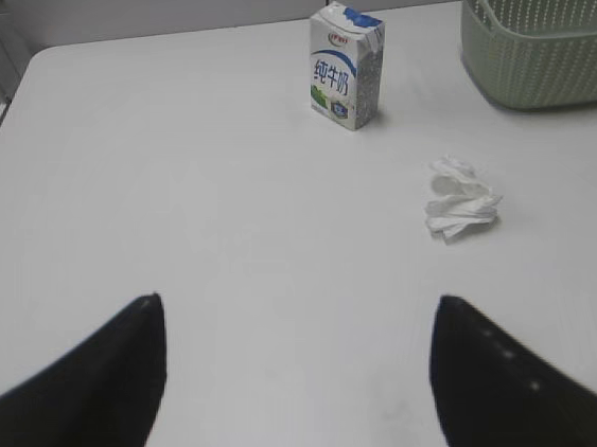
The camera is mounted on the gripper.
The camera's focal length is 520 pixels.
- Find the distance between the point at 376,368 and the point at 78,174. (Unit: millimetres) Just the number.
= 332
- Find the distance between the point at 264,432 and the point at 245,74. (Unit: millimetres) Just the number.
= 402
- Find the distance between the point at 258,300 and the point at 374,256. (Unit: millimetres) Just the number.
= 97
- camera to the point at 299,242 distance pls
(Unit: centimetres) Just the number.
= 42.7
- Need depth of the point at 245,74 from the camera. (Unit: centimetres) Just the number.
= 59.4
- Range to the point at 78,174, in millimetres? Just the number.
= 497
